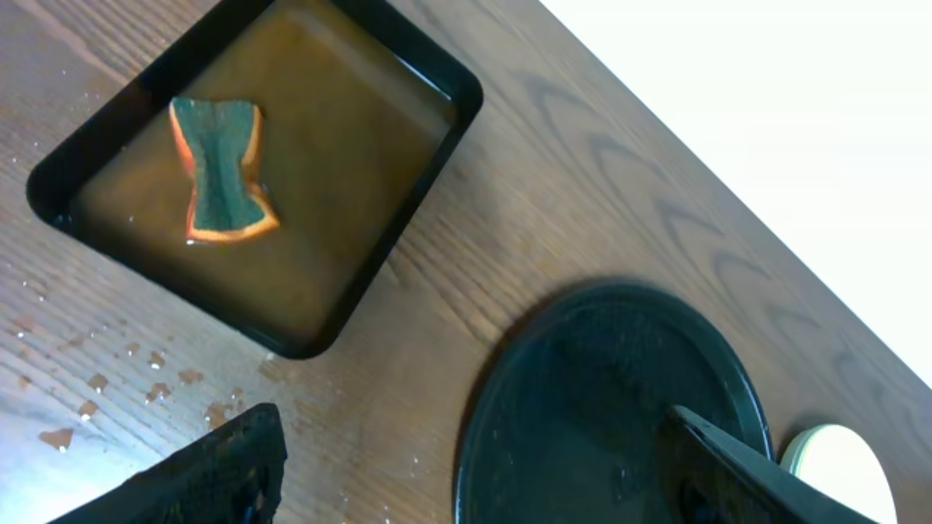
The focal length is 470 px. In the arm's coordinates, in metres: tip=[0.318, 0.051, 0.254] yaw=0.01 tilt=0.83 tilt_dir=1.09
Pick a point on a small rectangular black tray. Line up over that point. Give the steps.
Small rectangular black tray: pixel (79, 159)
Where the gripper would land: (293, 396)
Error right in the image ≈ -0.137 m
Error up in the image ≈ 0.135 m
Image right, in the arm's axes = (cos(yaw), sin(yaw)) = (cos(0.01), sin(0.01)) = (1.000, 0.010)
Image up, in the arm's axes = (-sin(yaw), cos(yaw)) = (-0.010, 1.000)
Move = error right × image right + error up × image up = -0.137 × (1.000, 0.010) + 0.135 × (-0.010, 1.000) = (-0.138, 0.134) m
Goal = tip + move = (0.318, 0.051) + (-0.138, 0.134) = (0.180, 0.185) m
Distance to move = √((-0.138)² + 0.134²) = 0.192 m
Lined up before the move (within 0.02 m)? 0.192 ≥ 0.02, so no
